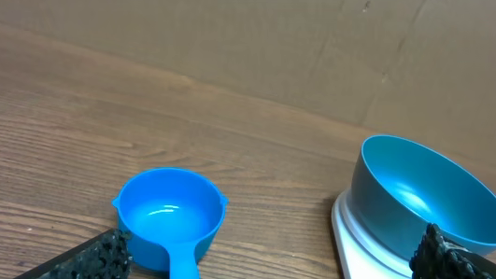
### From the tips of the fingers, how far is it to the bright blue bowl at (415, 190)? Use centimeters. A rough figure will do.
I estimate 36 centimeters.

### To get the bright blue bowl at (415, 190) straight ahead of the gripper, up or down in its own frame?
You'd move down.

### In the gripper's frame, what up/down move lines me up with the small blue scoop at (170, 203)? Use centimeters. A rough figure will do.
Shift 12 centimeters down.

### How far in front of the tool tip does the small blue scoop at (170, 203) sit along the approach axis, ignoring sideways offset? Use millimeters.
Roughly 168 millimeters.

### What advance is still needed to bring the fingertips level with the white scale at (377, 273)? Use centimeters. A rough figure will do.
About 14 centimeters along the axis.

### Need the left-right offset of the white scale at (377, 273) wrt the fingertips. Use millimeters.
99 millimeters to the right or so.

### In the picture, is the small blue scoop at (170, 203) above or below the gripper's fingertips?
The small blue scoop at (170, 203) appears above the gripper's fingertips in the picture.

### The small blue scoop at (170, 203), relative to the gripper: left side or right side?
The small blue scoop at (170, 203)? left.

